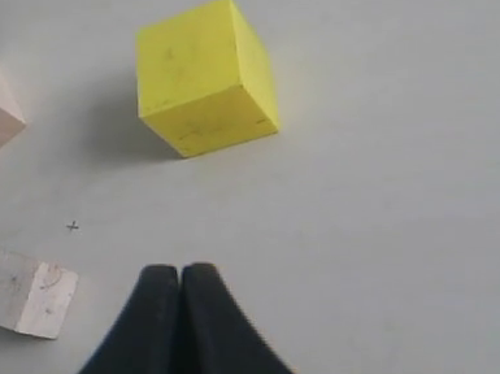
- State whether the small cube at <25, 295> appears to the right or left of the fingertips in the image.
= left
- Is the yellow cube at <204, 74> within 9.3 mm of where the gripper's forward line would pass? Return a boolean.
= False
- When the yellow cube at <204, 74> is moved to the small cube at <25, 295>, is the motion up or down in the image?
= down
